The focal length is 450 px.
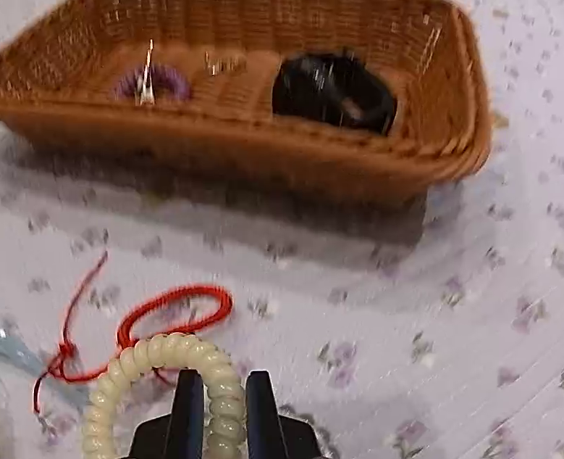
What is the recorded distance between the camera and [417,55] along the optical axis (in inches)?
10.94

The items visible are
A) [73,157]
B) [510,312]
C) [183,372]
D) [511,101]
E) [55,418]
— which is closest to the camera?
[183,372]

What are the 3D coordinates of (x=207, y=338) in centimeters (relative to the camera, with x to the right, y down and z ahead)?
(-2.9, 4.3, 17.2)

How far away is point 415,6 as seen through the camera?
0.268 metres

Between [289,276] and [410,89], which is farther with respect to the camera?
[410,89]

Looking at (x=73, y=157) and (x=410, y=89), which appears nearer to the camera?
(x=73, y=157)

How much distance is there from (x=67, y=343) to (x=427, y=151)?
0.524 ft

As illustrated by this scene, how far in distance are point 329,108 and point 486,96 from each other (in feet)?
0.243

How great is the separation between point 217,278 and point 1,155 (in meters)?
0.177

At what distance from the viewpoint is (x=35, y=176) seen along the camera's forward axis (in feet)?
0.768

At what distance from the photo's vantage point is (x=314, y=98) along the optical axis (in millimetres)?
200

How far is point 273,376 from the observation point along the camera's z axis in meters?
0.161

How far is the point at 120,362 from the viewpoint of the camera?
5.15 inches

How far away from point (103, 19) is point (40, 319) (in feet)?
0.838

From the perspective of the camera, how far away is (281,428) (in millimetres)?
94

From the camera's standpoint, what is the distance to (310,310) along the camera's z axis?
7.12 inches

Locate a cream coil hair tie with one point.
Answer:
(219, 404)

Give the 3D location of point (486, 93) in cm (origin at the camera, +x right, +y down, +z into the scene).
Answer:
(9.5, -6.3, 18.4)
